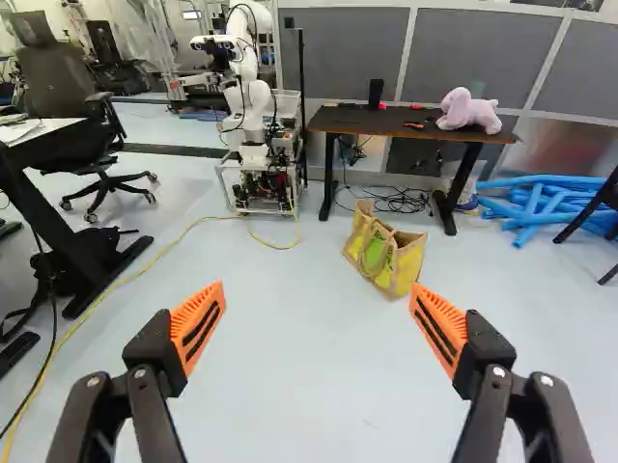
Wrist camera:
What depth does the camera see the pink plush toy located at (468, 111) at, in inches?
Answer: 45.2 inches.
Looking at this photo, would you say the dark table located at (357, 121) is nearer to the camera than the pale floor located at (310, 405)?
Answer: Nope.
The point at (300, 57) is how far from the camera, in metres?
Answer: 1.326 metres.
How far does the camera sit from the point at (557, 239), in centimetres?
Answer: 148.8 centimetres.
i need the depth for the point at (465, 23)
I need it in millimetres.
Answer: 1299 millimetres.
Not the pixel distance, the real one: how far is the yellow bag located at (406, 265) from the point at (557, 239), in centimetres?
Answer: 124.4 centimetres.
